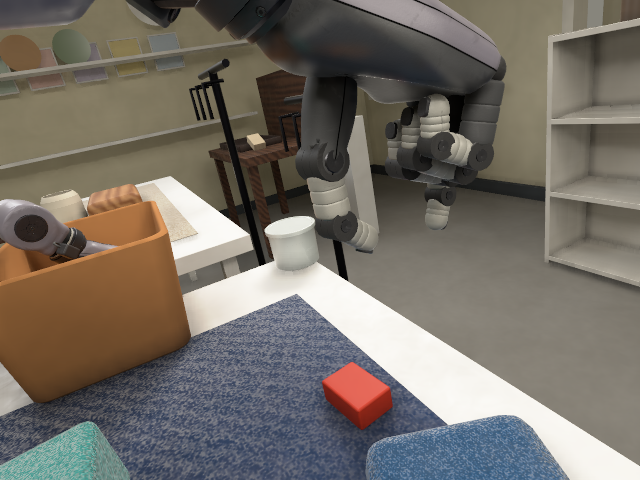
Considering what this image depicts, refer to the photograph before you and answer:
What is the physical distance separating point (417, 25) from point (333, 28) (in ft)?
0.10

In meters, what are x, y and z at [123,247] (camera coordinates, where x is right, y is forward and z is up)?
(-0.279, 0.568, -0.011)

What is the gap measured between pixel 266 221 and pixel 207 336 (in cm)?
213.8

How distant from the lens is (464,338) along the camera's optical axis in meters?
1.68

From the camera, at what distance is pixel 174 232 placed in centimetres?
132.4

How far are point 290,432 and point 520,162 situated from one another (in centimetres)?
313.8

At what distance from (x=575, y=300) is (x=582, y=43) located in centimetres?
116.9

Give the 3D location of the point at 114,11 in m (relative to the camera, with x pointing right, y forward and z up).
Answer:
(-1.696, 3.305, 1.886)

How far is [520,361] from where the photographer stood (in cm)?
149.7

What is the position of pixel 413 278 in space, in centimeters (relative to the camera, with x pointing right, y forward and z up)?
(52.2, 223.7, -21.5)

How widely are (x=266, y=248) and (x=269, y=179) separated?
4.469ft

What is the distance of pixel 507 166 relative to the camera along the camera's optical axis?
3.17 metres

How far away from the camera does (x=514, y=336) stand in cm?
163.2

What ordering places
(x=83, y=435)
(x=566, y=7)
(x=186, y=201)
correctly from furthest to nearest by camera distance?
(x=566, y=7), (x=186, y=201), (x=83, y=435)

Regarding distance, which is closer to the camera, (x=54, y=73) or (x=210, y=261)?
(x=210, y=261)

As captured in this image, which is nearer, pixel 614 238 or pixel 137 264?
pixel 137 264

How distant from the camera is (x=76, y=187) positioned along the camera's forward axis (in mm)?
3479

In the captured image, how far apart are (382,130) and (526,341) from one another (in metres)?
3.29

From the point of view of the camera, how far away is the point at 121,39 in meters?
3.30

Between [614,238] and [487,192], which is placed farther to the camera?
[487,192]

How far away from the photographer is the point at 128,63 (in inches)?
132.45

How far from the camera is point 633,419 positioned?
3.911 feet

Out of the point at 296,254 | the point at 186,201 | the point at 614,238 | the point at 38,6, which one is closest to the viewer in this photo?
the point at 38,6
